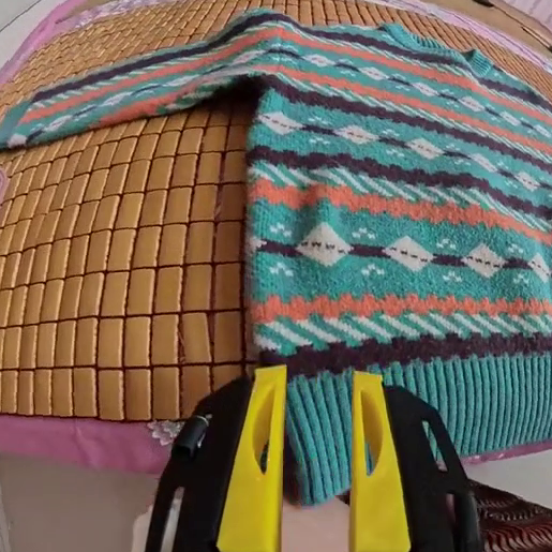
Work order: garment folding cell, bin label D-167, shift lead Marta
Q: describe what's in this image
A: A patterned knit sweater with teal, orange, dark and white bands lies on a brown tiled mat, with a black and yellow gripper in the foreground.
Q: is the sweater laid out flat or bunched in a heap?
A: Laid out flat
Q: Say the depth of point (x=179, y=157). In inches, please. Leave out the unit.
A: 13
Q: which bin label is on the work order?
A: The bin label is D-167.
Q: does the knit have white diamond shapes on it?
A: Yes, in rows
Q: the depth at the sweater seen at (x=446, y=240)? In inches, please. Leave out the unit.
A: 10
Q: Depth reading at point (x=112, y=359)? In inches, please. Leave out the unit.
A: 10
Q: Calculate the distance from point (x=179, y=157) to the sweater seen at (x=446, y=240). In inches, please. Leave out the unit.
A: 11
